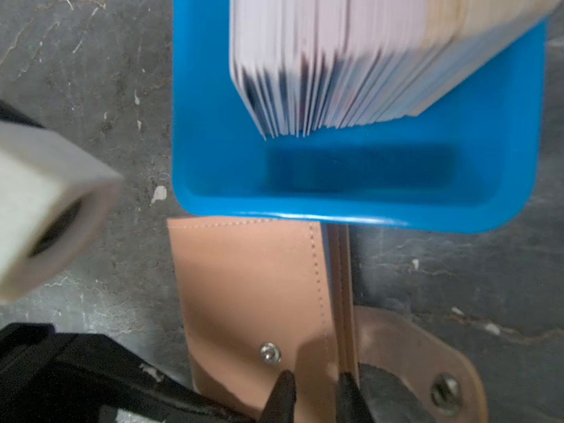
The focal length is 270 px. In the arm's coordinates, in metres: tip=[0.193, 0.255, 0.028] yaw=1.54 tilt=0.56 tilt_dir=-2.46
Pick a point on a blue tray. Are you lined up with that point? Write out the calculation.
Blue tray: pixel (440, 171)
Spot straight below the gripper: (324, 379)
Offset right in the image ≈ 0.038 m
Offset up in the image ≈ 0.071 m
Image right, in the arm's axes = (cos(yaw), sin(yaw)) = (cos(1.54), sin(1.54)) = (0.031, 1.000)
Image up, in the arm's axes = (-sin(yaw), cos(yaw)) = (-1.000, 0.031)
Move = offset right × image right + offset up × image up = 0.038 × (0.031, 1.000) + 0.071 × (-1.000, 0.031) = (-0.070, 0.040) m
New position = tip + move = (0.193, 0.255) + (-0.070, 0.040) = (0.123, 0.295) m
Length of the move = √((-0.070)² + 0.040²) = 0.081 m
Lined up (within 0.02 m)? 0.081 ≥ 0.02, so no
